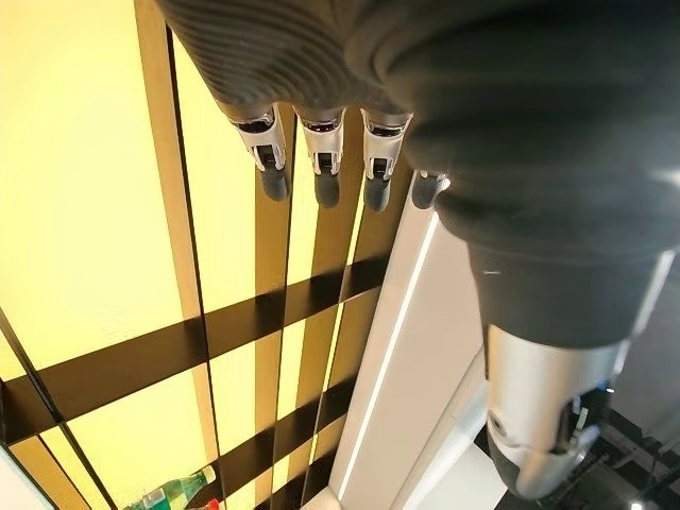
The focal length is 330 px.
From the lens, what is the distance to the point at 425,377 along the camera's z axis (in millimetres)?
954

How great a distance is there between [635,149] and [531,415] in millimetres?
54

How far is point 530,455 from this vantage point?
0.250ft

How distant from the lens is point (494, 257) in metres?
0.060

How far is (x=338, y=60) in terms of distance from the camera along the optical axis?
7.1cm

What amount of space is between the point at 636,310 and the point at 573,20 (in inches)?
1.89

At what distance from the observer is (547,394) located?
6.8 centimetres

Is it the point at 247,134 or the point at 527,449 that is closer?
the point at 527,449

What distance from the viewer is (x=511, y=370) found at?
0.070 metres

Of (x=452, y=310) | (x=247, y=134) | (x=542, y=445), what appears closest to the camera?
(x=542, y=445)

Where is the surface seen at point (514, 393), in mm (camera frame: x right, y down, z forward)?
(36, 26, 72)

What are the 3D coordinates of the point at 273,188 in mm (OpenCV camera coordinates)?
(-35, -41, 158)

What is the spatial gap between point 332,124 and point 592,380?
11.6 centimetres

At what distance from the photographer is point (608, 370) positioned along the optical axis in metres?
0.064

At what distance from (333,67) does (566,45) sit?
47 millimetres

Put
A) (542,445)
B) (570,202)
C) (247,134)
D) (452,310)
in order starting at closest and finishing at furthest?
(570,202) → (542,445) → (247,134) → (452,310)

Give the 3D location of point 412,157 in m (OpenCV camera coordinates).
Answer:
(0.013, -0.024, 0.068)

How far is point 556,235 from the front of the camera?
0.051 m

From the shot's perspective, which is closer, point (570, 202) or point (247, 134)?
point (570, 202)

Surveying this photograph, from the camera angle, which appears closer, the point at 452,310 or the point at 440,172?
the point at 440,172

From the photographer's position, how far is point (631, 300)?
0.058 metres

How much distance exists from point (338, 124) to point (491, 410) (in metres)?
0.116

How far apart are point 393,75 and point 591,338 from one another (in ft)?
0.192
